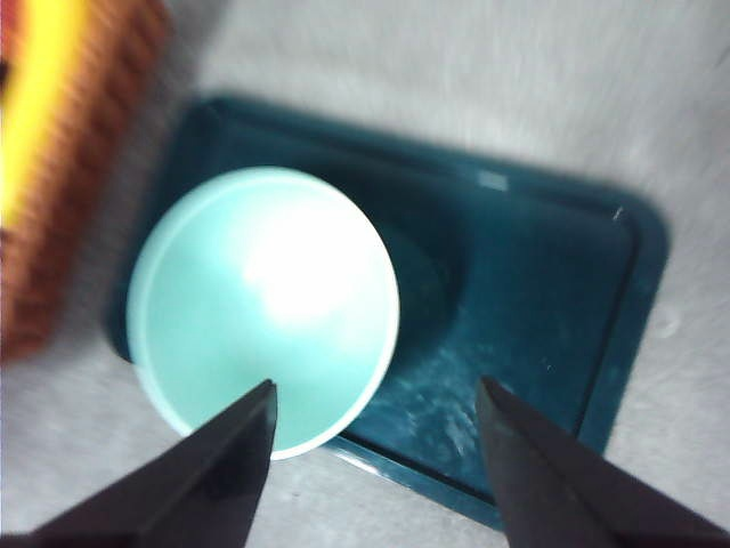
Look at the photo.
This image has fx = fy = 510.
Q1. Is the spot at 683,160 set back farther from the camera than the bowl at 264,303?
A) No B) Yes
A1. A

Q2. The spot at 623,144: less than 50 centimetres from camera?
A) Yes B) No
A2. A

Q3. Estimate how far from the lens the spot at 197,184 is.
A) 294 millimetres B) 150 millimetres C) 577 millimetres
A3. A

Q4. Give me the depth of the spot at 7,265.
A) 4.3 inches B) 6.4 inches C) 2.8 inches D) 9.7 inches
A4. D

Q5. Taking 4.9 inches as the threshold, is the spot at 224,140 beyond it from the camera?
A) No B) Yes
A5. B

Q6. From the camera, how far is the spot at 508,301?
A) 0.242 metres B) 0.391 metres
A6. A

